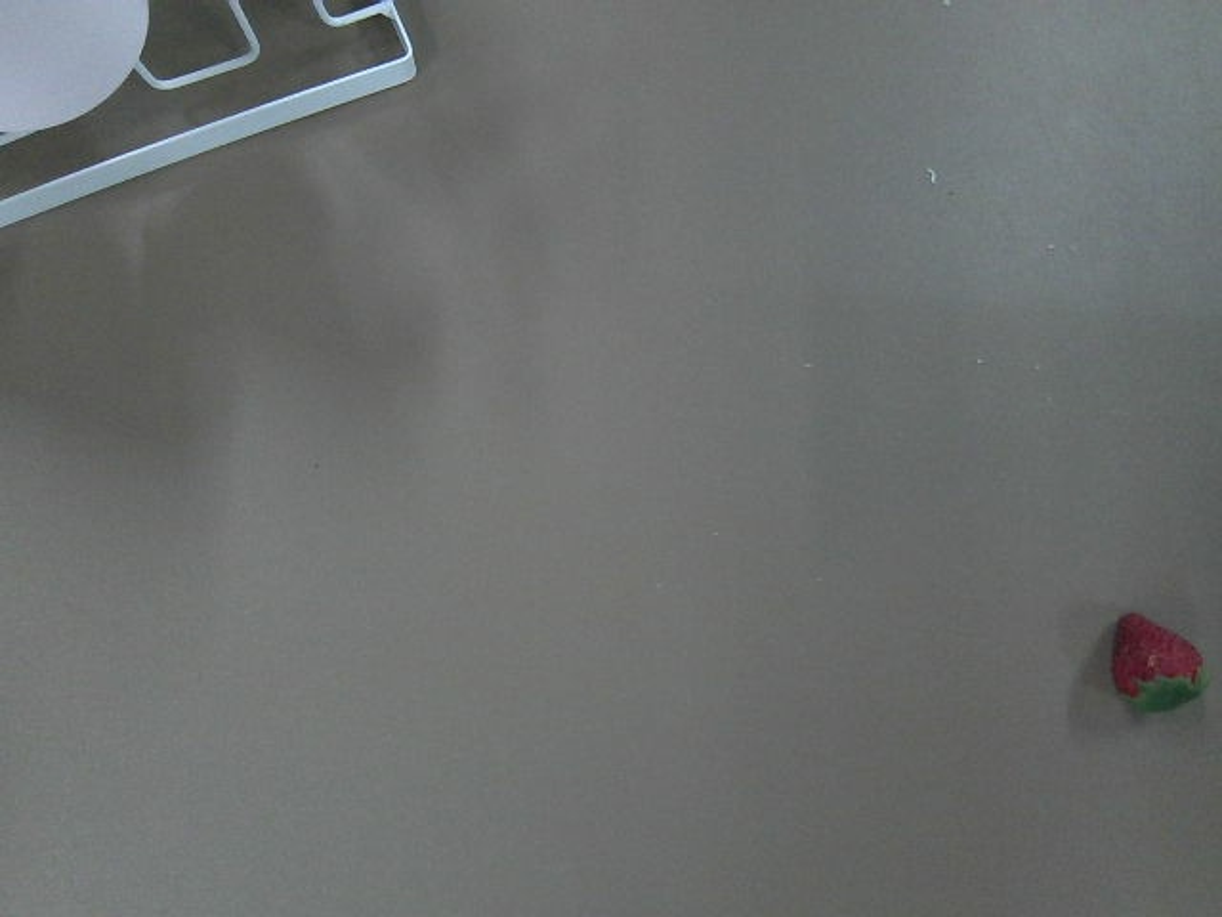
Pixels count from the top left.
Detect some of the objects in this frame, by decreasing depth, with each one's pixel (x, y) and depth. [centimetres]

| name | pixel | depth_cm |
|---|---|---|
| white dish rack | [207, 77] | 36.3 |
| red strawberry | [1152, 663] | 33.0 |
| white plate | [60, 60] | 25.7 |

